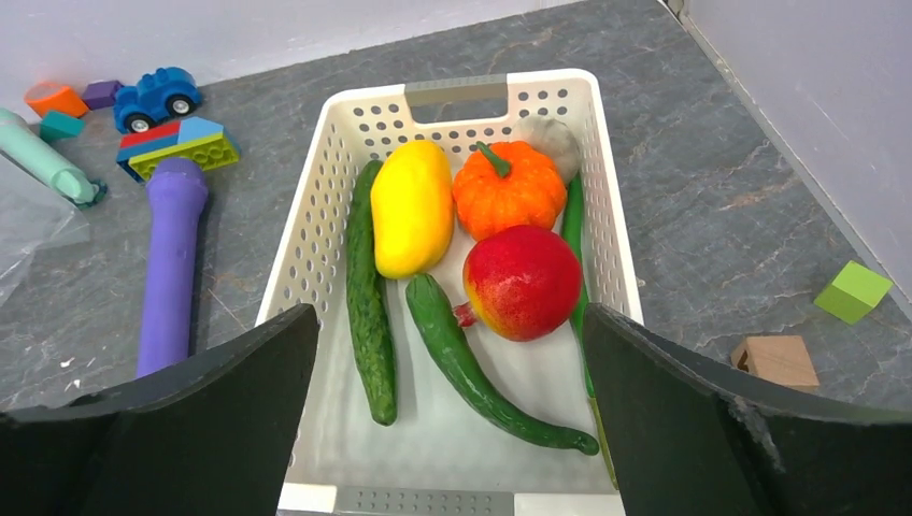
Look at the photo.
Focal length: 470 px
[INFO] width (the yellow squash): 61 mm
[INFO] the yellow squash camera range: 333 mm
